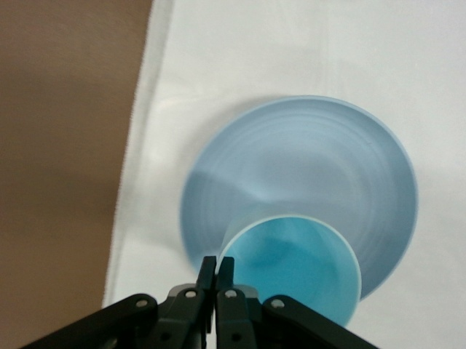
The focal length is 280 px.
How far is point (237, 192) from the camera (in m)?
0.240
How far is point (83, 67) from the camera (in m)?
0.220
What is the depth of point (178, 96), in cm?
22.5
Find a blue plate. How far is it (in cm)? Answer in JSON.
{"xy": [316, 156], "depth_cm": 23.7}
